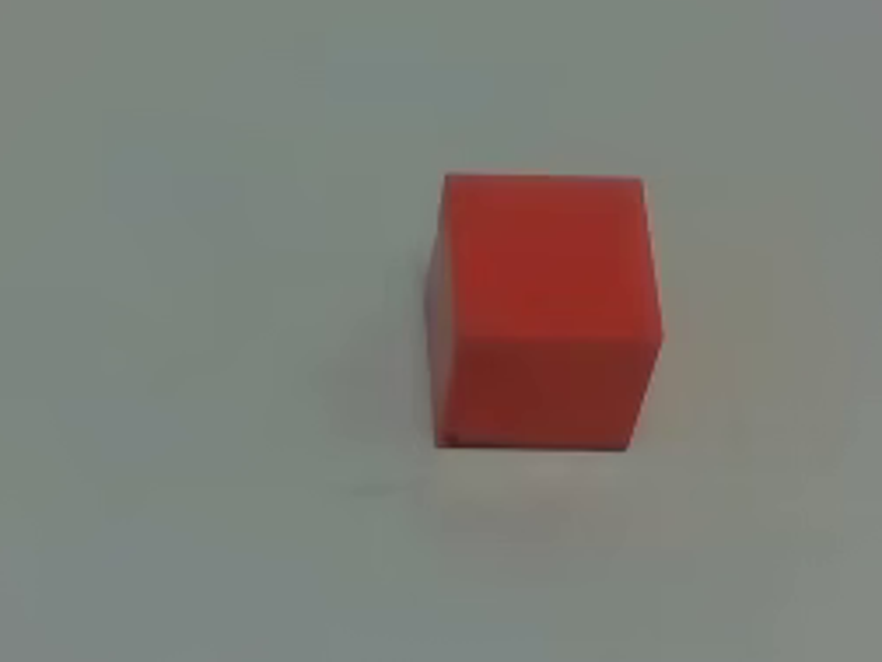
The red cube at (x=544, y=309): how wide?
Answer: The width of the red cube at (x=544, y=309) is 0.043 m.
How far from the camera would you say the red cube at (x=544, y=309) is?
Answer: The red cube at (x=544, y=309) appears at a camera distance of 0.373 m.
